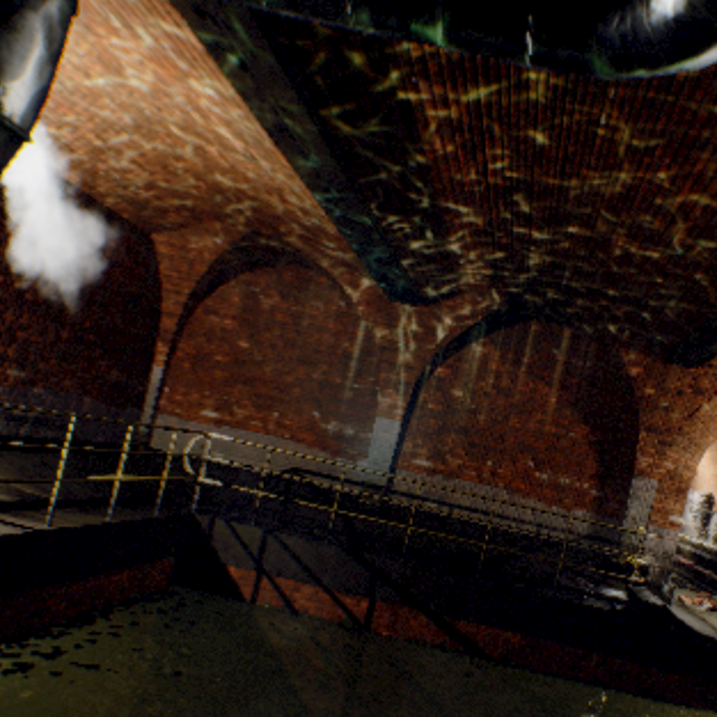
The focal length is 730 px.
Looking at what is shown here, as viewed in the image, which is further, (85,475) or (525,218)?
(85,475)

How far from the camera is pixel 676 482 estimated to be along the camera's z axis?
12.8 metres

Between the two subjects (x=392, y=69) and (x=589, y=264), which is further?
(x=589, y=264)

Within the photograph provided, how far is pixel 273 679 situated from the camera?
38.6 ft

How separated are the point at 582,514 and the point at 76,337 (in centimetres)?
912

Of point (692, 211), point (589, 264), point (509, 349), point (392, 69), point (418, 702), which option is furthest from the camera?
point (509, 349)

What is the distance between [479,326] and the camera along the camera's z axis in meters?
14.2

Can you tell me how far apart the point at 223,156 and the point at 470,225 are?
3089 millimetres

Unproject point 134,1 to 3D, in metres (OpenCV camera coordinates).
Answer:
(-1.58, -2.62, 6.36)

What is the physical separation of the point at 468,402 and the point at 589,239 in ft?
18.7

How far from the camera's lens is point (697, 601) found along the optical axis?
15135 mm

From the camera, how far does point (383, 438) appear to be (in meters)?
14.0

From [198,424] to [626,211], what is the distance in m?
9.89

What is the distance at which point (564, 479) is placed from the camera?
13.4 metres

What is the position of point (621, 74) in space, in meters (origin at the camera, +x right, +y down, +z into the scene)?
(1.47, -1.55, 4.07)

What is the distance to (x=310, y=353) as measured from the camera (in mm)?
14821

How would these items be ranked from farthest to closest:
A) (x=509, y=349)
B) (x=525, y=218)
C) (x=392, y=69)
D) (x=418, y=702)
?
(x=509, y=349) > (x=418, y=702) > (x=525, y=218) > (x=392, y=69)

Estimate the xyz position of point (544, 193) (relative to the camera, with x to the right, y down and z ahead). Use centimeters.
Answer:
(202, -175, 792)

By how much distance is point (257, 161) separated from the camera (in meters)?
9.22

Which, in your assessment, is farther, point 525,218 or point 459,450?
point 459,450

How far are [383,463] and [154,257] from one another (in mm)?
5537

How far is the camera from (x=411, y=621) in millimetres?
11413

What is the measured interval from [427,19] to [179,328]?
1167 centimetres
